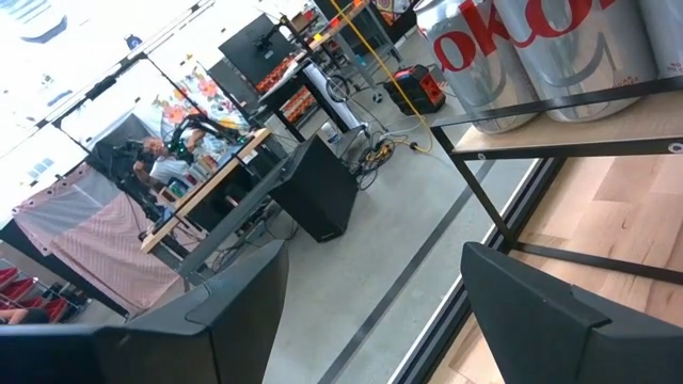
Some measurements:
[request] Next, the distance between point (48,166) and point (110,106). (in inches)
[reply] 36.6 in
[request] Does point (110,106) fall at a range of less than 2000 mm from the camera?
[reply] no
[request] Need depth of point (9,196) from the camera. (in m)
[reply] 3.639 m
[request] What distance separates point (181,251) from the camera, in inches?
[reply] 114.2 in
